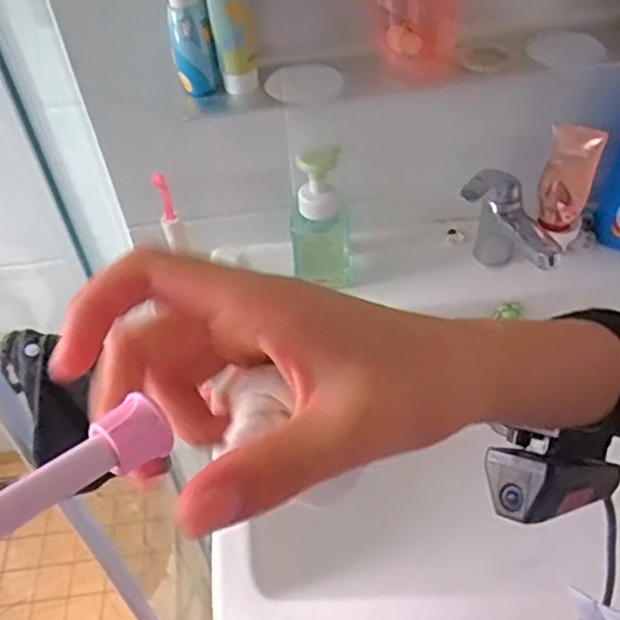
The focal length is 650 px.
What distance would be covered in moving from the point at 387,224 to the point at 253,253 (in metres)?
0.182

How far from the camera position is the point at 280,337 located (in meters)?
0.193

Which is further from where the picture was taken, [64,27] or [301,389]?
[64,27]

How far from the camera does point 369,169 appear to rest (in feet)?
2.627

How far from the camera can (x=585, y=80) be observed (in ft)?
2.201

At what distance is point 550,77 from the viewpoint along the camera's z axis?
66.6cm

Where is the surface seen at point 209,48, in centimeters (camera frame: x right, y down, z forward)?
(-9.3, -24.2, 60.6)

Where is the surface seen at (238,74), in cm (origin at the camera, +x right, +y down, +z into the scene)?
(-6.8, -22.5, 62.4)

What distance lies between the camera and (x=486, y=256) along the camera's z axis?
0.832 metres

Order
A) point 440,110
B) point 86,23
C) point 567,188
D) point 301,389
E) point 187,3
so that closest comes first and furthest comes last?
1. point 301,389
2. point 187,3
3. point 86,23
4. point 440,110
5. point 567,188

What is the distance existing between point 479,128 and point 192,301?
2.017ft

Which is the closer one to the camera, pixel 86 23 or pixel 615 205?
pixel 86 23

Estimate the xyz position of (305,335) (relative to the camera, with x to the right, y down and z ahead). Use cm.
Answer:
(-0.1, 0.8, 19.2)

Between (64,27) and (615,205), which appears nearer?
(64,27)

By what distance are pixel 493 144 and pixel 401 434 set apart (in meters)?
0.634

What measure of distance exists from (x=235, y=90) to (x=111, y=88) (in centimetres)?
16.2

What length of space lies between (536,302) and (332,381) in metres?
0.691

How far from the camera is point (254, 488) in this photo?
0.167 meters

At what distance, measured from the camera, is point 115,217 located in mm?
832

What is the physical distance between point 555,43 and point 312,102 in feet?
0.856

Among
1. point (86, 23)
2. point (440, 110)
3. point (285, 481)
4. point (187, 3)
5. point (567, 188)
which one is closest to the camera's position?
point (285, 481)

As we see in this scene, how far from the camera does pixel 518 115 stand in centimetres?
72.1

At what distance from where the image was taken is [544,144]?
77.4cm
